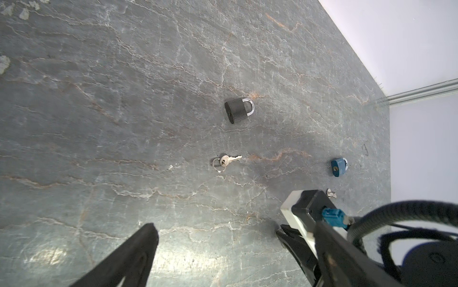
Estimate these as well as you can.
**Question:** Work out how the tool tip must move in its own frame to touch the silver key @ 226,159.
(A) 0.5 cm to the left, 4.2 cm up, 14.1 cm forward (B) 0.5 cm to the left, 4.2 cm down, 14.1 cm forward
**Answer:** (B)

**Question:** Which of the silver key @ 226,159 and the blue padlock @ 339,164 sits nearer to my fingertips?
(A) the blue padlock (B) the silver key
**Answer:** (B)

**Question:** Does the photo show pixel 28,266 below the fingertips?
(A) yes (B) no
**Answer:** (A)

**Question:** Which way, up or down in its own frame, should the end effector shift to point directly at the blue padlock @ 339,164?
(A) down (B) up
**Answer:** (A)

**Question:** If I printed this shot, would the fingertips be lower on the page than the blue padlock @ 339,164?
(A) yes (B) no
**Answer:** (A)

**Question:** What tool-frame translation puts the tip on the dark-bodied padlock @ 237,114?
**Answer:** 1.2 cm to the right, 1.3 cm up, 17.4 cm forward

